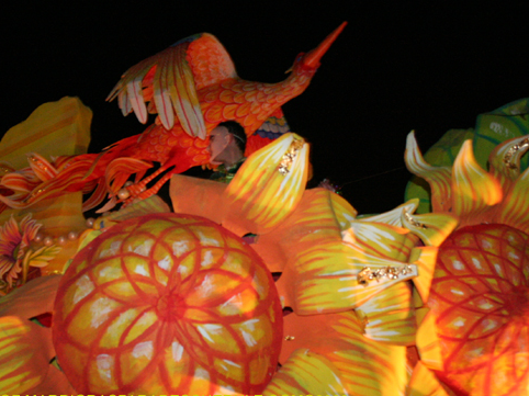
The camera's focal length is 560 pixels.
| the curled petal at pixel (269, 184) length estimate | 2 ft |
| range to the large decorative sphere at pixel (508, 318) | 10 ft |
| d(the large decorative sphere at pixel (508, 318), the curled petal at pixel (269, 184)) | 5 ft |
